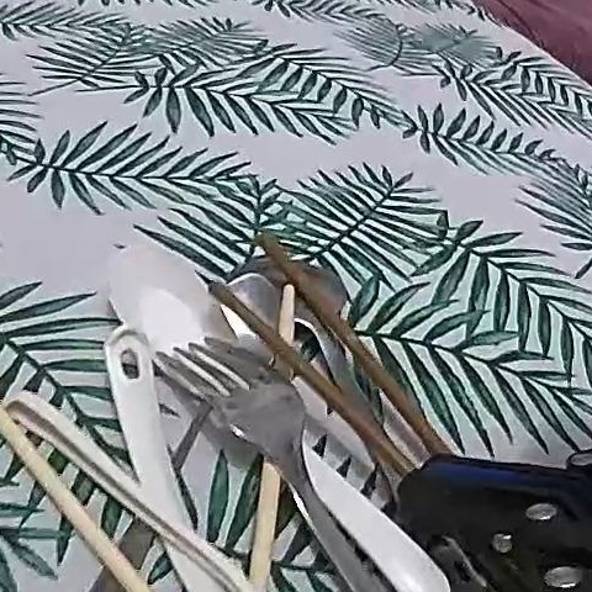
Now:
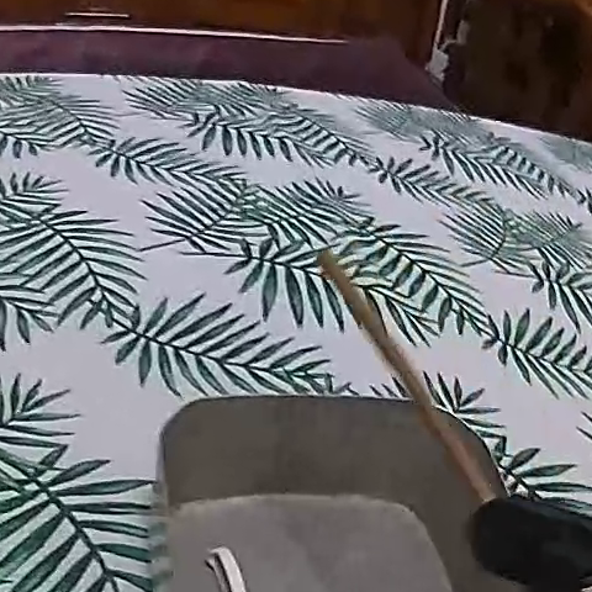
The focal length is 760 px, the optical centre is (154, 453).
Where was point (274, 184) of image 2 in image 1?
out of view
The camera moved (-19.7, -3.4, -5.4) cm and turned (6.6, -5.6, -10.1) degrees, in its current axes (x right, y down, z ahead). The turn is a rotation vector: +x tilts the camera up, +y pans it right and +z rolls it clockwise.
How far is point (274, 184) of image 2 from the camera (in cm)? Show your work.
In image 1: out of view, so can't triangulate
Depth ≈ 50.1 cm
